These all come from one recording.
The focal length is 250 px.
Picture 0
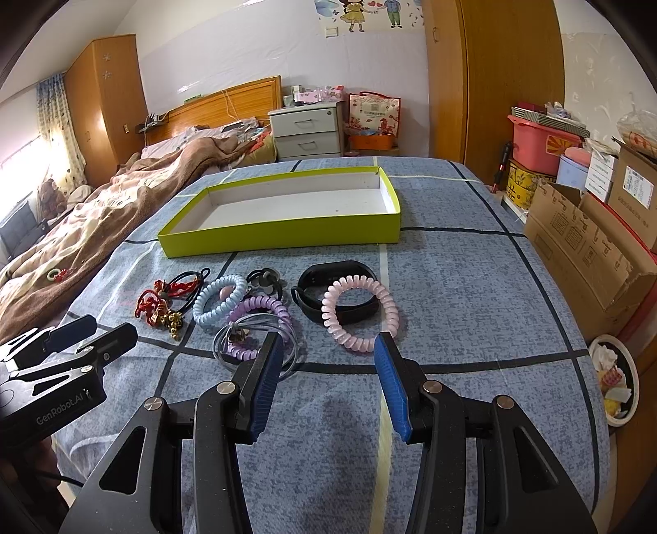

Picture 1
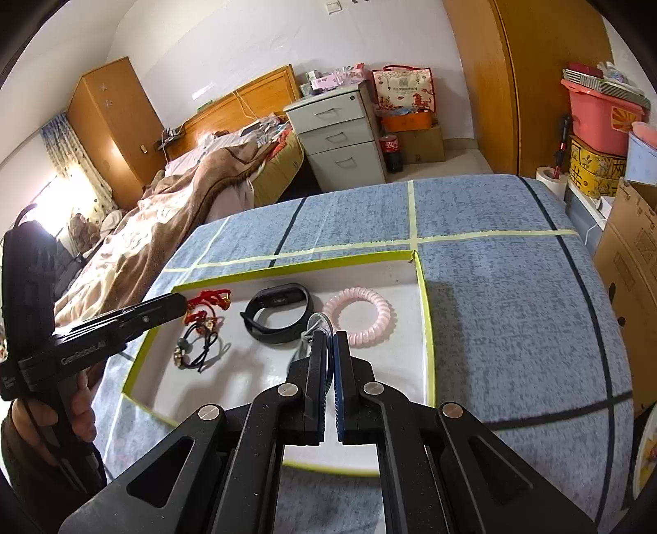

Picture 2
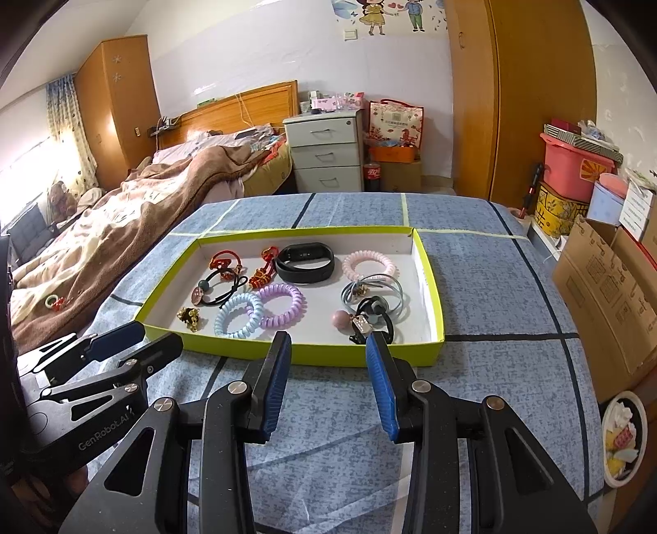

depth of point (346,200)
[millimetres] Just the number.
391
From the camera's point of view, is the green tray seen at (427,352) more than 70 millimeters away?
yes
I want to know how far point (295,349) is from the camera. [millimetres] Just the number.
168
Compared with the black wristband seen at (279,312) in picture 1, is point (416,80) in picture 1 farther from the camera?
yes
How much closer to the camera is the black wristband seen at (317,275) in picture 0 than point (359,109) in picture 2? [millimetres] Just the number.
998
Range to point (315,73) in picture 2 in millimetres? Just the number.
1314
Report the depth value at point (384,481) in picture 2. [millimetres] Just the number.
113
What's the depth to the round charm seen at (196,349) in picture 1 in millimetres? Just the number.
227
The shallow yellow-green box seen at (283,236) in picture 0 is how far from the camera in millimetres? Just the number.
243
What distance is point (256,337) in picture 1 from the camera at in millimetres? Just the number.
201
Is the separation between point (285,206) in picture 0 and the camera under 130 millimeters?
no
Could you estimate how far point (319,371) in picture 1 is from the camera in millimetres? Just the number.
90
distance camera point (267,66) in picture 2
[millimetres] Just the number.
1320
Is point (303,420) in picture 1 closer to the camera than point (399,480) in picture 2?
yes
